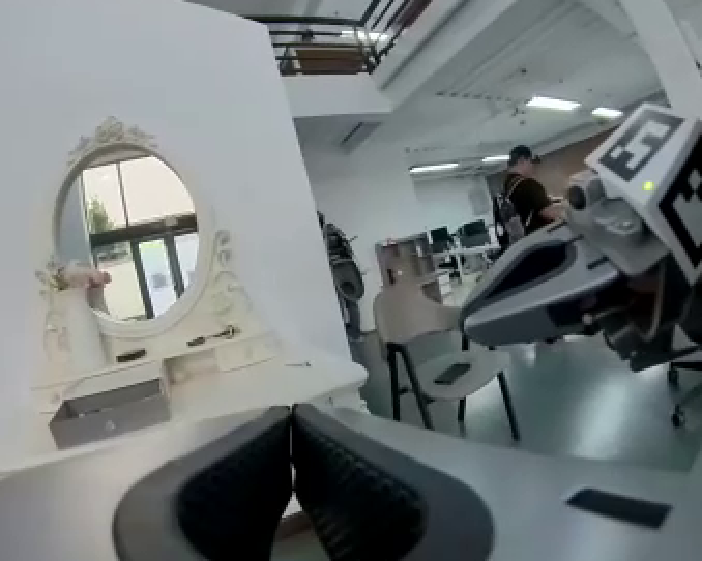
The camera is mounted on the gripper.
1. Depth-wise, the box at (112, 412) or the spot at (402, 87): which comes first?
box at (112, 412)
2. Which is nearer to the camera, would you say: the spot at (253, 150) or the spot at (379, 127)?
spot at (253, 150)
3. From the camera's point of view, is the spot at (382, 253) more than 30 feet away?
No.
4. Camera-wise, the spot at (338, 119) or the spot at (42, 108), which is closer?
spot at (42, 108)
